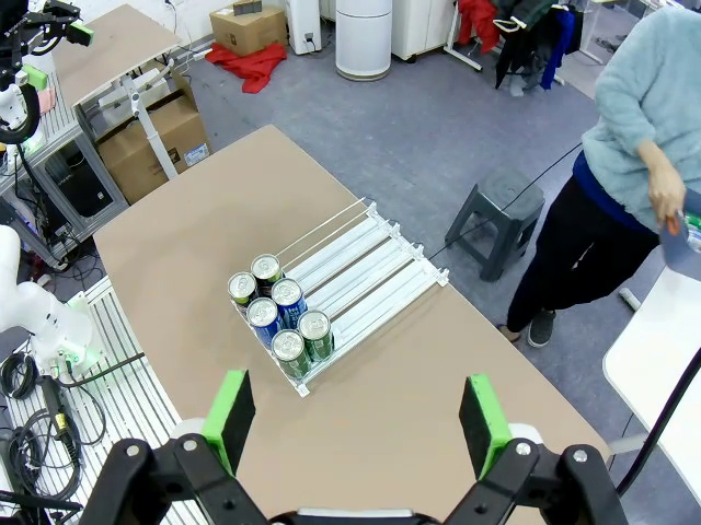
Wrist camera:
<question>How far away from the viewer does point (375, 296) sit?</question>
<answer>0.79 m</answer>
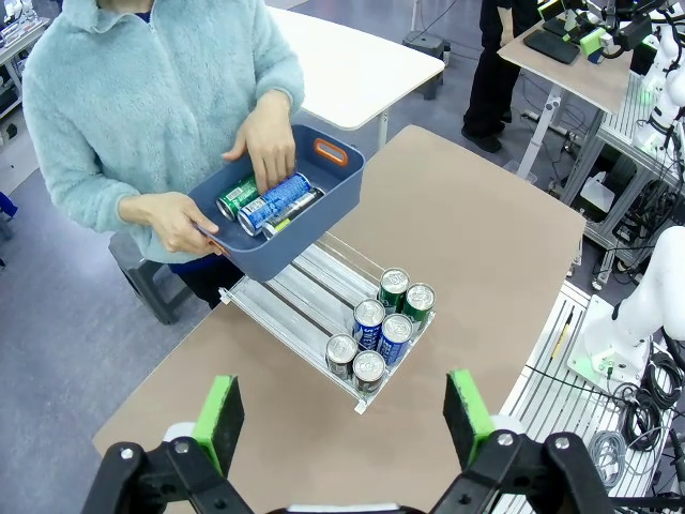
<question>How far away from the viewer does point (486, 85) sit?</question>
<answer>2.01 m</answer>
